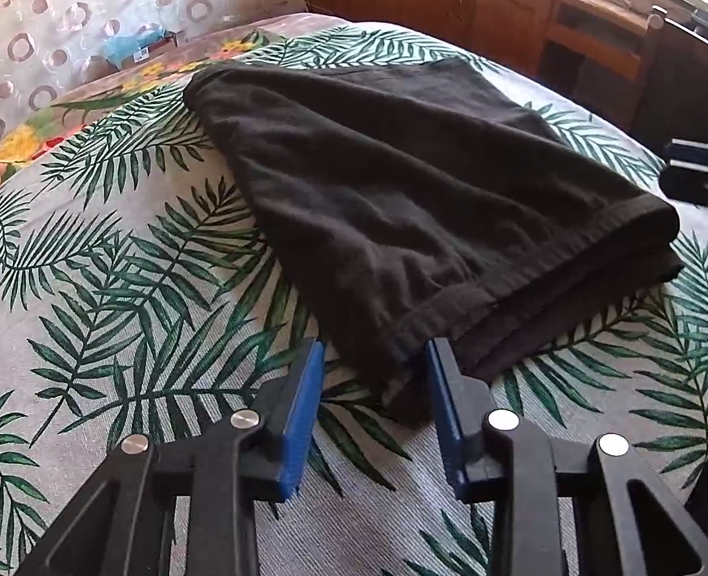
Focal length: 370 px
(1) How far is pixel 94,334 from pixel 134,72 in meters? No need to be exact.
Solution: Around 1.19 meters, point to point.
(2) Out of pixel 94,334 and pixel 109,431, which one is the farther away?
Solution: It would be pixel 94,334.
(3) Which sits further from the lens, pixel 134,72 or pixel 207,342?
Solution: Pixel 134,72 is deeper.
